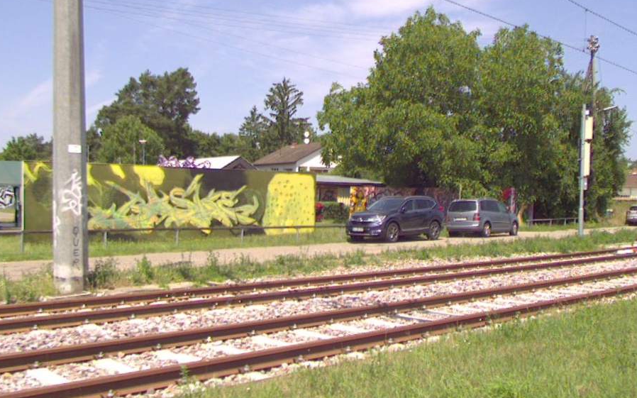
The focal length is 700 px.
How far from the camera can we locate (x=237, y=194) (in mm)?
32691

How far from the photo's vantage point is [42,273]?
36.3 feet

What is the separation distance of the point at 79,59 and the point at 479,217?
21383 mm

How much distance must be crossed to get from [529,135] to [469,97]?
5.11 metres

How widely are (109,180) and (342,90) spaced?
23.8 m

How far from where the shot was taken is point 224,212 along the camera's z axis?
32155mm

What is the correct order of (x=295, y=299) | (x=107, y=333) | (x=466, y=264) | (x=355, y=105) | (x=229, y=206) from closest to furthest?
1. (x=107, y=333)
2. (x=295, y=299)
3. (x=466, y=264)
4. (x=229, y=206)
5. (x=355, y=105)

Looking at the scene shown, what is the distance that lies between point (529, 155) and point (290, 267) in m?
33.7

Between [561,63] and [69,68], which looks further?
[561,63]

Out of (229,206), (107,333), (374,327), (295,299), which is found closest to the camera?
(107,333)

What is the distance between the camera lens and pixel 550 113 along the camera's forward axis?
42.7 metres

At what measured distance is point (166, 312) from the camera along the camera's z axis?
30.7 feet

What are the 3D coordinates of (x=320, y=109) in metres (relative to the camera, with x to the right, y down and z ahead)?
(0.12, -6.03, 49.81)

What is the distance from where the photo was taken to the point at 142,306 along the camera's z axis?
9106 millimetres

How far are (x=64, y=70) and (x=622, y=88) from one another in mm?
44815

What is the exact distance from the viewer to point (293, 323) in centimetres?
854

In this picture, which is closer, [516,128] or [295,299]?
[295,299]

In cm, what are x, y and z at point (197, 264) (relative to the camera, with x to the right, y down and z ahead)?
(-272, 142, 1566)

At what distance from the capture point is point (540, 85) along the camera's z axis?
137 ft

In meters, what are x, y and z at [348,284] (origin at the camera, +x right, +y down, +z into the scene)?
(0.50, 1.38, 11.80)

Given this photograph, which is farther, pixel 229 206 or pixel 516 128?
pixel 516 128

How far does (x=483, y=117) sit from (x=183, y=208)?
2279 cm

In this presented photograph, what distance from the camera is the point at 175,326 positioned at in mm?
8403
